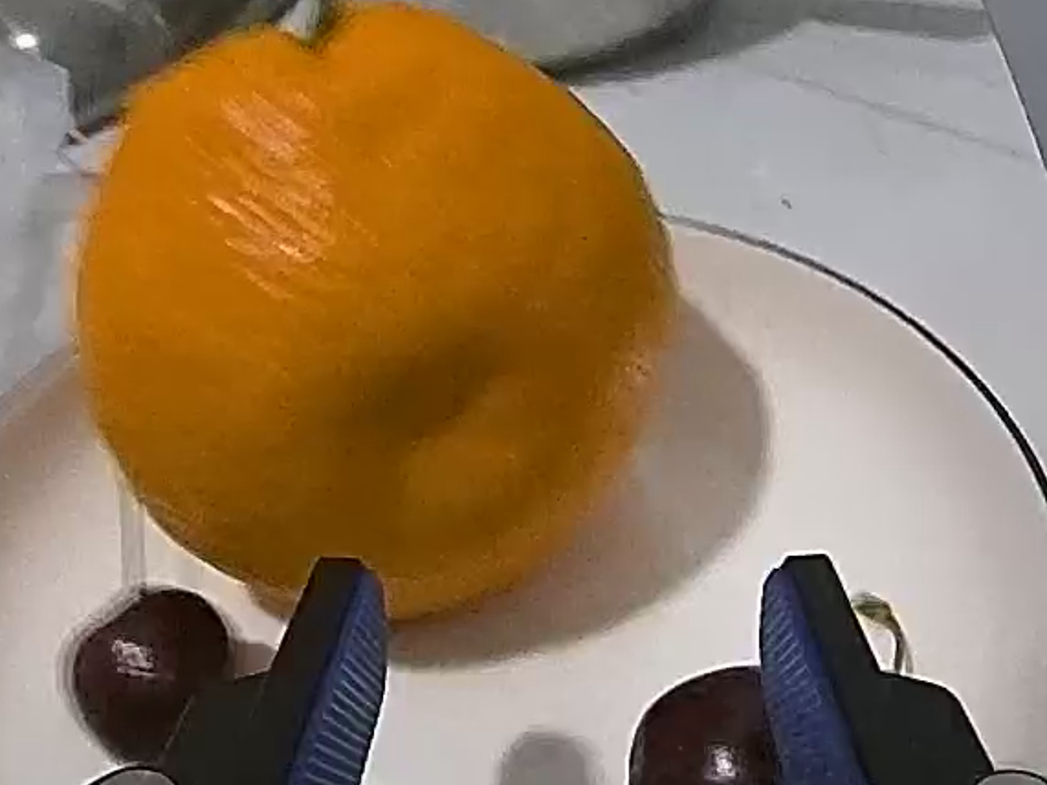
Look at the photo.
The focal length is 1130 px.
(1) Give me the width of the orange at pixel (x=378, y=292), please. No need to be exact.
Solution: 8 cm
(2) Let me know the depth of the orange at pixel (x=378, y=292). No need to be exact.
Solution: 13 cm
